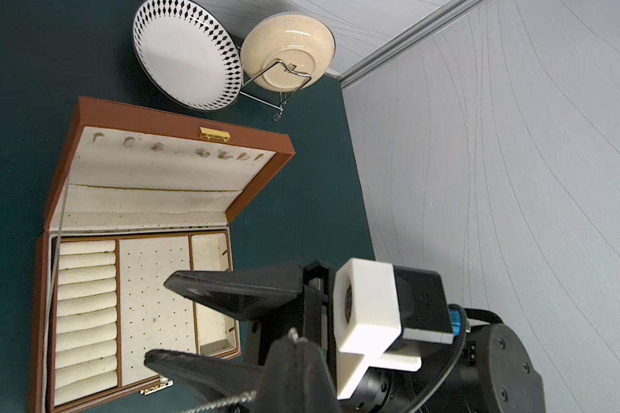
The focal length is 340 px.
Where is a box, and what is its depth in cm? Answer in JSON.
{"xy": [157, 178], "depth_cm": 38.5}
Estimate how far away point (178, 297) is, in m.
0.424
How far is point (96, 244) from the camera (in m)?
0.382
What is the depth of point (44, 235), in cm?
35.5
